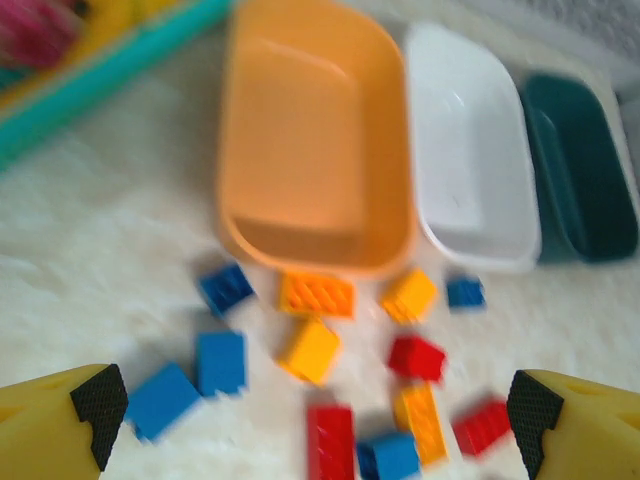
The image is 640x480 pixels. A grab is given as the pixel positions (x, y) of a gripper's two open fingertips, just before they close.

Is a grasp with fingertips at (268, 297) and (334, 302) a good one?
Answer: No

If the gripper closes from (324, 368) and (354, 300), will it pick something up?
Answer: No

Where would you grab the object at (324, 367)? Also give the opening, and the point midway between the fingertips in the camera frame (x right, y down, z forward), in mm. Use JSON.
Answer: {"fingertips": [[270, 374], [332, 328]], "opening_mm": 66, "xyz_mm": [-8, 87, 319]}

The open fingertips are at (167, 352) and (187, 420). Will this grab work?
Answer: Yes

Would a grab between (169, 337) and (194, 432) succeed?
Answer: Yes

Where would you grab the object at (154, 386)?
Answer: [[173, 339], [202, 417]]

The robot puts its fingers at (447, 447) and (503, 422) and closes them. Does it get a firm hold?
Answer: Yes

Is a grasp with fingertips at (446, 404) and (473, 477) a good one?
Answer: Yes

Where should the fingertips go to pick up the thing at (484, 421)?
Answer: [[448, 458], [502, 412]]

